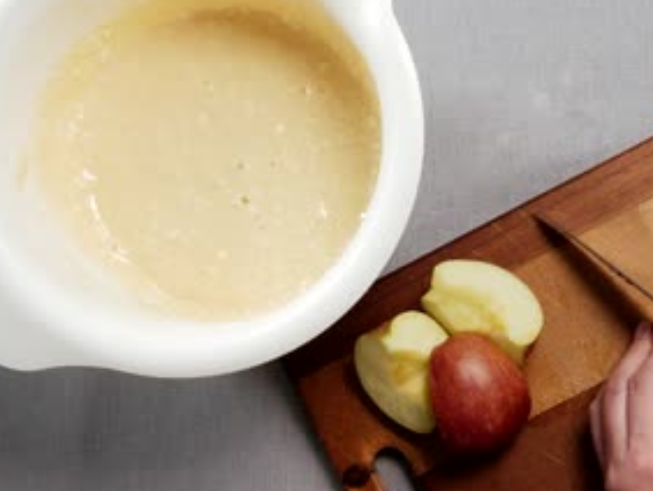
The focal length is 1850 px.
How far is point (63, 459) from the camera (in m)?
1.13
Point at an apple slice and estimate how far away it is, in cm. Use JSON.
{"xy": [401, 367], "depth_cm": 107.9}
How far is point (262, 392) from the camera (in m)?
1.11
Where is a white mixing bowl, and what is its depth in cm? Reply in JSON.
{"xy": [8, 86], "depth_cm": 97.1}
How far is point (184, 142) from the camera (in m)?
1.00
